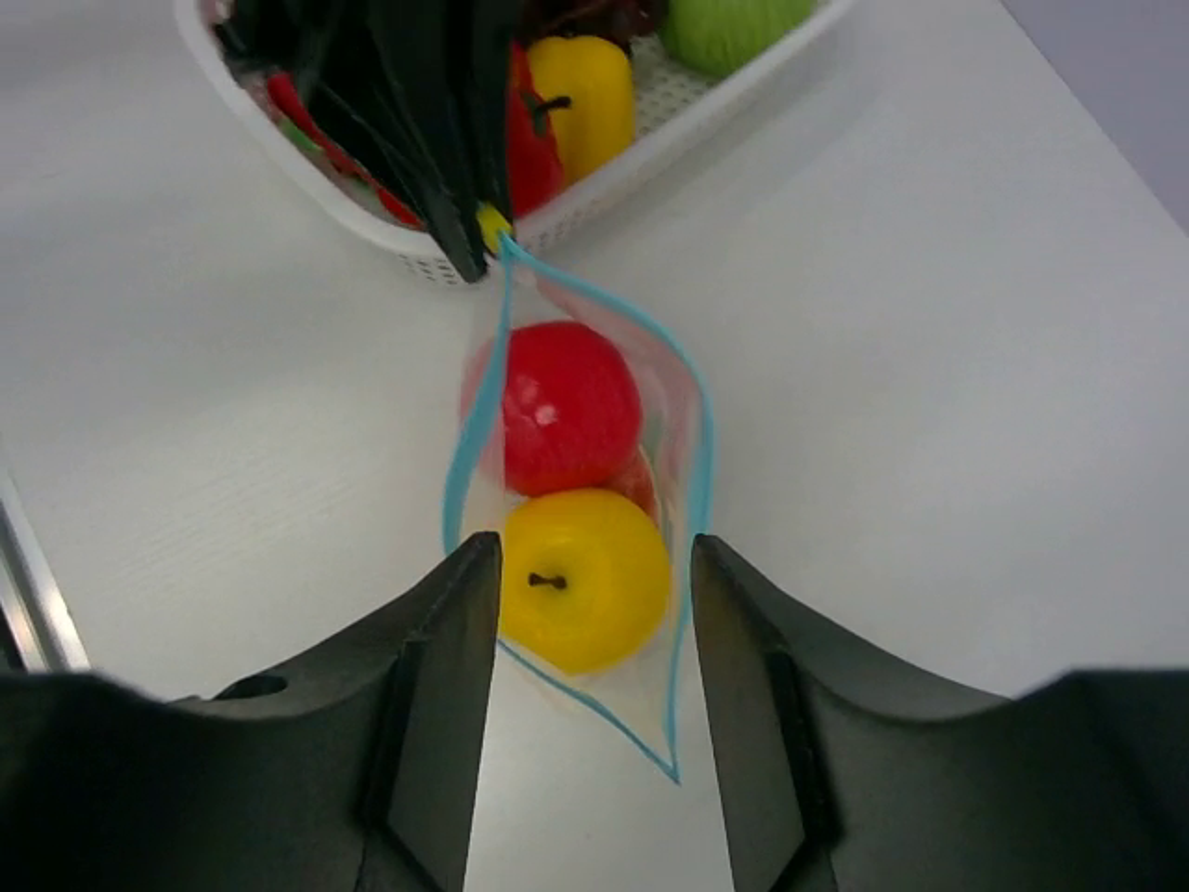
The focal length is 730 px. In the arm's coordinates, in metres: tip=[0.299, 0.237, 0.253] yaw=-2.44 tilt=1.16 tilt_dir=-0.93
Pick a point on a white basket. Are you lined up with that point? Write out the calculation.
White basket: at (623, 158)
Going straight down, the gripper lands at: (553, 608)
Offset right in the picture: about 0.032 m
Offset up in the picture: about 0.214 m
Picture right, in the arm's axes = (cos(yaw), sin(yaw)) = (cos(-2.44), sin(-2.44)) = (-0.764, -0.645)
Picture up, in the arm's axes = (-sin(yaw), cos(yaw)) = (0.645, -0.764)
Move = offset right * picture right + offset up * picture up = 0.032 * (-0.764, -0.645) + 0.214 * (0.645, -0.764) = (0.114, -0.184) m
Goal = tip + move = (0.299, 0.237) + (0.114, -0.184) = (0.413, 0.053) m
Length of the move = sqrt(0.114^2 + (-0.184)^2) = 0.216 m
Lined up (within 0.02 m)? 0.216 >= 0.02, so no
